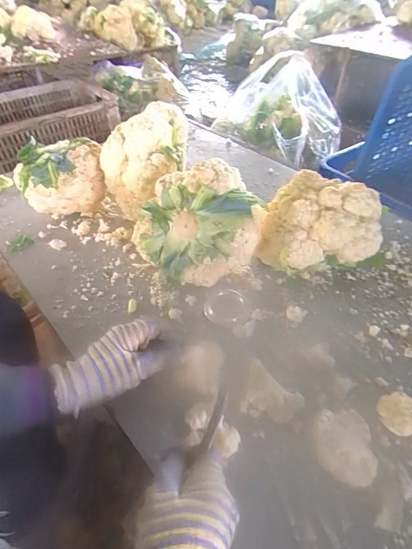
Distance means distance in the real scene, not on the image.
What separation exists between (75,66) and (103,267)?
1.172 metres

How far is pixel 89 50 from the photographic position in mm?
1275

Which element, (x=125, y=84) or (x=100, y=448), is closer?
(x=100, y=448)

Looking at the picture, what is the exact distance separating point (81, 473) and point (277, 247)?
0.511m

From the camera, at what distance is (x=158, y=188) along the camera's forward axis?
0.437 meters

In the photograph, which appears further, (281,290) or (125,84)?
(125,84)

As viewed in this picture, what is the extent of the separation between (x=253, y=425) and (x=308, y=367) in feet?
0.308

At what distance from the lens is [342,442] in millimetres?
297

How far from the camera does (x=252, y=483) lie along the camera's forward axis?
293mm

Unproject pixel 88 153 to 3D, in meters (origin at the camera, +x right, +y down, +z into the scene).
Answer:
(-0.188, -0.194, 0.511)

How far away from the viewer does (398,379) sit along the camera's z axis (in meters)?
0.368

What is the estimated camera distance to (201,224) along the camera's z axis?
15.78 inches

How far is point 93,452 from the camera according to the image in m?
0.575

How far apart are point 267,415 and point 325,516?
9.2 centimetres

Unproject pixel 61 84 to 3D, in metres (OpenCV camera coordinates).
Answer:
(-0.582, -0.763, 1.279)

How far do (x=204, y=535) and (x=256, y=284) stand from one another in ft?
1.033

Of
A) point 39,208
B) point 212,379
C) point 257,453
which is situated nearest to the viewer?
point 257,453

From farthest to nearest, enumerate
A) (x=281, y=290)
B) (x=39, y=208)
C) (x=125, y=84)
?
(x=125, y=84) → (x=39, y=208) → (x=281, y=290)

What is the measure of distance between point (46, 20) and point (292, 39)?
1.235 metres

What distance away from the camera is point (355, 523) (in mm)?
272

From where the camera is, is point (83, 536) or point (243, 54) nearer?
point (83, 536)

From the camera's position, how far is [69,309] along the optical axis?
43.5cm

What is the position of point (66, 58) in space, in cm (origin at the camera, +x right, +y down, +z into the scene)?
(-55.0, -85.3, 125.8)
